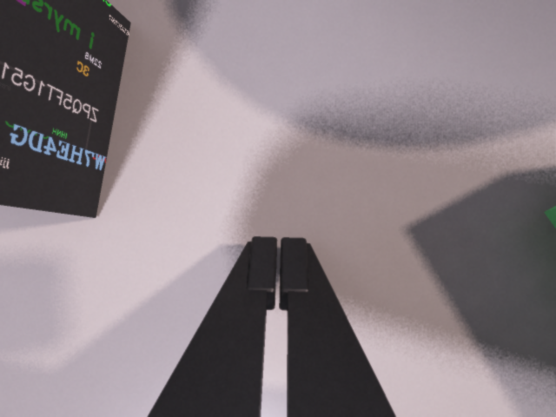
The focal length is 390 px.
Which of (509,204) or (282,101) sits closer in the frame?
(509,204)

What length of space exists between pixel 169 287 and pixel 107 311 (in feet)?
0.079

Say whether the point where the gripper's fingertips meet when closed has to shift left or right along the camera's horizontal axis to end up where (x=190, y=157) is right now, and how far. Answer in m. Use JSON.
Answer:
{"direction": "left", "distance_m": 0.029}

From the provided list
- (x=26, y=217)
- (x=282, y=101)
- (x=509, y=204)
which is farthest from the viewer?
(x=26, y=217)

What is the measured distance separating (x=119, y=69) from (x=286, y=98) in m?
0.061

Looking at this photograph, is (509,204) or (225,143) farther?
(225,143)

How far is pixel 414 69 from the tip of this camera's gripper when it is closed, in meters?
0.063

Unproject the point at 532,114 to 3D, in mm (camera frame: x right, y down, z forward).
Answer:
(66, -24, 102)

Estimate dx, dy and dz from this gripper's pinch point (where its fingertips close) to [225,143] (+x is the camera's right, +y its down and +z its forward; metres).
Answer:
(-0.017, -0.031, 0.018)

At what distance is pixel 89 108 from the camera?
0.409 feet

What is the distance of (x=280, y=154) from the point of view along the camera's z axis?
0.391 ft

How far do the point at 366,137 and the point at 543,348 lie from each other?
0.227ft

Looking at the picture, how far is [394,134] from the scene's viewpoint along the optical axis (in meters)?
0.111

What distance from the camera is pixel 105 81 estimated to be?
130 millimetres

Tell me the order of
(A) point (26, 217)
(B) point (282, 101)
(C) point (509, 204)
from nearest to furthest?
(C) point (509, 204)
(B) point (282, 101)
(A) point (26, 217)

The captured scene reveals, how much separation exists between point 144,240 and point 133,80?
0.056 meters

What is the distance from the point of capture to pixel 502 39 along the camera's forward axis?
10.6cm

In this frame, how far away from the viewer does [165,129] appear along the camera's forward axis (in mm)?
131

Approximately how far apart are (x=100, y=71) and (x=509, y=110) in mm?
123

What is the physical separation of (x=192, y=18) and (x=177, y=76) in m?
0.021

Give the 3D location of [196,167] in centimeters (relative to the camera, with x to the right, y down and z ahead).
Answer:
(-2.6, -1.3, 12.6)

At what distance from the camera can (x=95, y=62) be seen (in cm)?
12.5

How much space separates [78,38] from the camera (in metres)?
0.118

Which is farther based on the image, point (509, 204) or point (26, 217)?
point (26, 217)

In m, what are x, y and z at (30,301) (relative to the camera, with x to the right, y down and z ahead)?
(-0.086, 0.033, 0.137)

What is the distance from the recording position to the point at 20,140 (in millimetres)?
103
